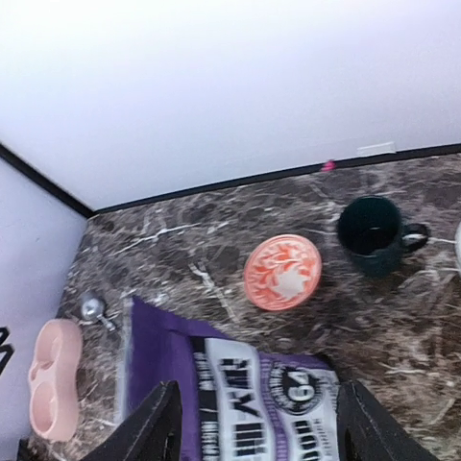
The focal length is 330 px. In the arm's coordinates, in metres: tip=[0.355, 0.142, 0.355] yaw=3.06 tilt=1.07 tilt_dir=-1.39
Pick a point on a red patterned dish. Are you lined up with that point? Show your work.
Red patterned dish: pixel (282, 269)
Going straight down, the gripper lands at: (379, 406)
Error right in the picture ≈ -0.118 m
Error up in the picture ≈ 0.216 m
Picture right, in the arm's axes = (cos(yaw), sin(yaw)) = (cos(3.06), sin(3.06)) = (-0.997, 0.082)
Picture up, in the arm's axes = (-sin(yaw), cos(yaw)) = (-0.082, -0.997)
Move = error right × picture right + error up × picture up = -0.118 × (-0.997, 0.082) + 0.216 × (-0.082, -0.997) = (0.100, -0.225) m
New position = tip + move = (0.355, 0.142) + (0.100, -0.225) = (0.455, -0.083) m
Length of the move = √(0.100² + (-0.225)²) = 0.246 m
Lined up (within 0.02 m)? 0.246 ≥ 0.02, so no
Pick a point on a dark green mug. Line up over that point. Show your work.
Dark green mug: pixel (375, 235)
Going straight down, the gripper lands at: (379, 406)
Error right in the picture ≈ 0.030 m
Error up in the picture ≈ 0.233 m
Picture right, in the arm's axes = (cos(yaw), sin(yaw)) = (cos(3.06), sin(3.06)) = (-0.997, 0.082)
Picture up, in the arm's axes = (-sin(yaw), cos(yaw)) = (-0.082, -0.997)
Move = error right × picture right + error up × picture up = 0.030 × (-0.997, 0.082) + 0.233 × (-0.082, -0.997) = (-0.049, -0.230) m
New position = tip + move = (0.355, 0.142) + (-0.049, -0.230) = (0.306, -0.088) m
Length of the move = √((-0.049)² + (-0.230)²) = 0.235 m
Already lined up (within 0.02 m)? 0.235 ≥ 0.02, so no
